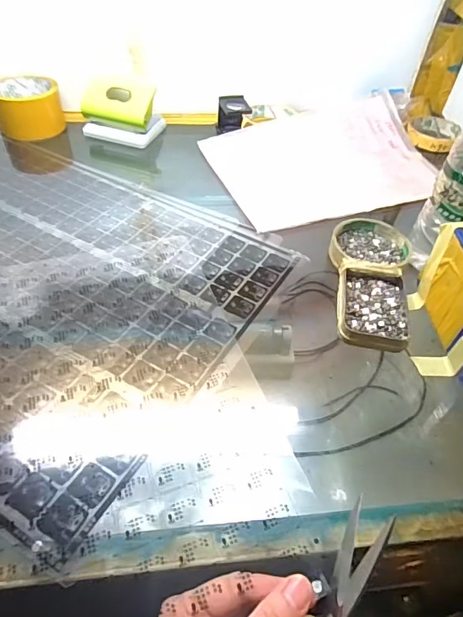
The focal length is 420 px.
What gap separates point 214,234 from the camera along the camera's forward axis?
0.482m

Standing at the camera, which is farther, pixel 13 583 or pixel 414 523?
pixel 414 523

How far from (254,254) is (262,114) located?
36.6cm

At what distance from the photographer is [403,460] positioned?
0.500m

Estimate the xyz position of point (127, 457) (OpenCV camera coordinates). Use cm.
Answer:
(-7.3, 10.6, 30.0)

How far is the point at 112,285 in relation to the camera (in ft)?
1.363

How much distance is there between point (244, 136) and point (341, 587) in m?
0.576

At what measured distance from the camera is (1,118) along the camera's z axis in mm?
602

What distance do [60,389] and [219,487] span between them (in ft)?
0.484

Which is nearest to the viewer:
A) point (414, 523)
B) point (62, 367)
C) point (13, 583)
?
point (13, 583)

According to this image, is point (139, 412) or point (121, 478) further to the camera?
point (139, 412)

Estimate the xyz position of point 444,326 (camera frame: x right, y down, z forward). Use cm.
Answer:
(19.4, 1.6, 38.8)

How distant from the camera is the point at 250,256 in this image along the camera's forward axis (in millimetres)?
461

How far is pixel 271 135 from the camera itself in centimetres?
64.9

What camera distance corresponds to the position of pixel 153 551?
0.266 meters

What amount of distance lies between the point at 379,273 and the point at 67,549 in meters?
0.354

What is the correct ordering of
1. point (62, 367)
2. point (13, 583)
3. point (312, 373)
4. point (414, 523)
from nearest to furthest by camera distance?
1. point (13, 583)
2. point (414, 523)
3. point (62, 367)
4. point (312, 373)

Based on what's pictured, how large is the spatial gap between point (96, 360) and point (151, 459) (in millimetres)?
101

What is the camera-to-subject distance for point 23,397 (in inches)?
12.93

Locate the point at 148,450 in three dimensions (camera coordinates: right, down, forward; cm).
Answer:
(-5.9, 10.2, 30.4)

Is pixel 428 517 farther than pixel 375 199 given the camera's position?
No

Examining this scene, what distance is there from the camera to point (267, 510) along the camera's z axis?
0.894 ft

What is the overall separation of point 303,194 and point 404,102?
275 mm
